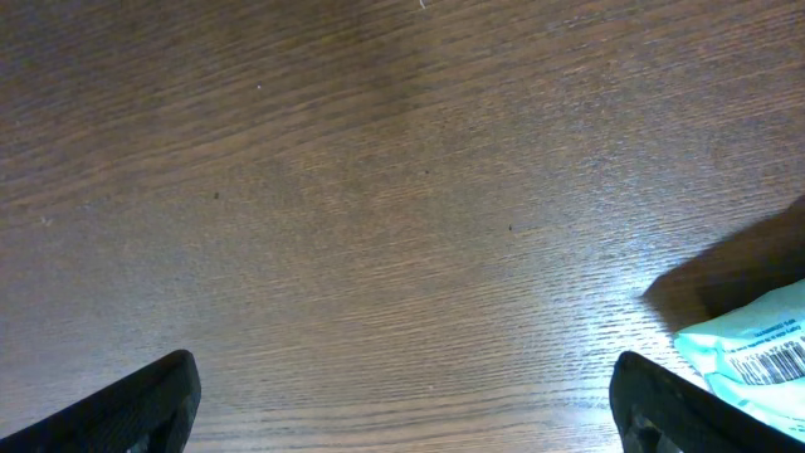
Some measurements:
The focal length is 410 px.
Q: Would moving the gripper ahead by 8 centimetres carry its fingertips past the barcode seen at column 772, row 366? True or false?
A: true
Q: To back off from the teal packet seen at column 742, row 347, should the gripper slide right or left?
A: left
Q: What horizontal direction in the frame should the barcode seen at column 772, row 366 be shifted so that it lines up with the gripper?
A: left
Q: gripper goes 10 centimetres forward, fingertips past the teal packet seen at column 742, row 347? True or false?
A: true
